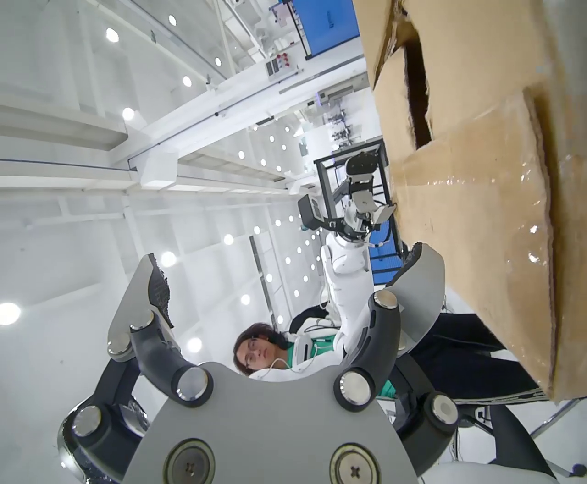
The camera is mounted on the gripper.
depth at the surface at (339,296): 56 centimetres
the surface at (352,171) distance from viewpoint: 40 centimetres
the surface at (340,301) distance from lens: 57 centimetres
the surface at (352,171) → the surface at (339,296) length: 32 centimetres
